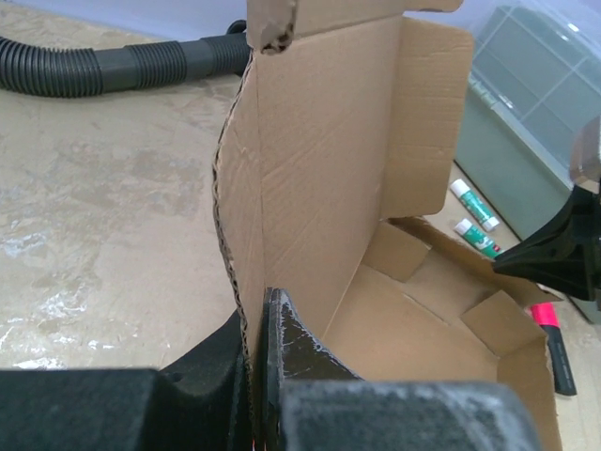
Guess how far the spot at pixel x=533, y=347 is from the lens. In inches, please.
15.2 inches

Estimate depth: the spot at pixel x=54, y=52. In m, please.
0.400 metres

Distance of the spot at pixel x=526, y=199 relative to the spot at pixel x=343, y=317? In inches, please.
12.6 inches

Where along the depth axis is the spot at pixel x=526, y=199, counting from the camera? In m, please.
0.535 metres

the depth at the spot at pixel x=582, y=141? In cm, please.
24.6 centimetres

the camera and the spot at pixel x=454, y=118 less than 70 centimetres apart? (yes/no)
yes

